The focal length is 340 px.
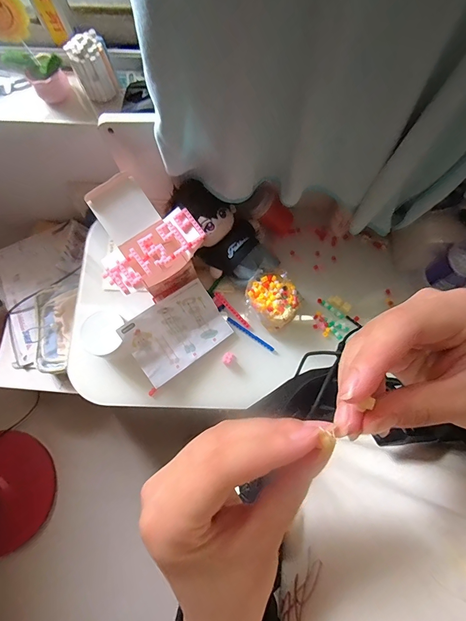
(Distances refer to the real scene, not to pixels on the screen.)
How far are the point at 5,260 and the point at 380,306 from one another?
88.5 cm

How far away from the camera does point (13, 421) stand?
1532 millimetres

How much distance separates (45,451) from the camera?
1234mm

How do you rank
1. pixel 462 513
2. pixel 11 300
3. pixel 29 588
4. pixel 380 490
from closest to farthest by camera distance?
pixel 462 513 < pixel 380 490 < pixel 11 300 < pixel 29 588

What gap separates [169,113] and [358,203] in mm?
322

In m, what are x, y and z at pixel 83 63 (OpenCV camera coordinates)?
(-0.218, -0.362, 0.491)

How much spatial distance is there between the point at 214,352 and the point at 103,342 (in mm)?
191

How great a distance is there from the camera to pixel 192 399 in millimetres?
602

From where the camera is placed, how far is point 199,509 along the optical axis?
137 millimetres

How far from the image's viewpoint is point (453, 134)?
1.412 ft

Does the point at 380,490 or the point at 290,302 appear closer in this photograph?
the point at 380,490

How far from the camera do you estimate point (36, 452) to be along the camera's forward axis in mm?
1222

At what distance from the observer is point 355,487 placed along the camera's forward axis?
249 mm

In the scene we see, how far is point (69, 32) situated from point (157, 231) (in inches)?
13.37

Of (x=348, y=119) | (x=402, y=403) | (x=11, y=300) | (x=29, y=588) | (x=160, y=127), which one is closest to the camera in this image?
(x=402, y=403)

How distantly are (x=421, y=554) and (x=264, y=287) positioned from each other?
44.3 centimetres

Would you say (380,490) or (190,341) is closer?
(380,490)

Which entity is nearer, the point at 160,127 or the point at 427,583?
the point at 427,583

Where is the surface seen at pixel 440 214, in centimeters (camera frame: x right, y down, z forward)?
(32.7, -15.1, 52.9)

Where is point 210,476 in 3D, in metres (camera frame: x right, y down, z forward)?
(-0.009, 0.068, 0.138)

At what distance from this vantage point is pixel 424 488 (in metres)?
0.218

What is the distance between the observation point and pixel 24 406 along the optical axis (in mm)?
1578

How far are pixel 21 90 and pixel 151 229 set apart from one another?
31.6 centimetres
